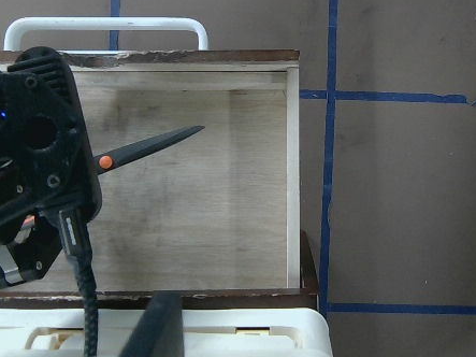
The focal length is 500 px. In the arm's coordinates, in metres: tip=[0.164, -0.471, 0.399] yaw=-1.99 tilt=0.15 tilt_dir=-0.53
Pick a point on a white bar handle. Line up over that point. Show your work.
White bar handle: at (23, 25)
Where the gripper would land: (300, 186)
Error right in the picture ≈ -0.232 m
Error up in the picture ≈ 0.150 m
Picture right, in the arm's axes = (cos(yaw), sin(yaw)) = (cos(-1.99), sin(-1.99)) = (-0.407, -0.913)
Picture up, in the arm's axes = (-sin(yaw), cos(yaw)) = (0.913, -0.407)
Move = error right · picture right + error up · picture up = -0.232 · (-0.407, -0.913) + 0.150 · (0.913, -0.407) = (0.231, 0.151) m
New position = tip + move = (0.164, -0.471) + (0.231, 0.151) = (0.395, -0.320) m
Length of the move = √(0.231² + 0.151²) = 0.276 m
Already lined up (within 0.02 m)? 0.276 ≥ 0.02, so no
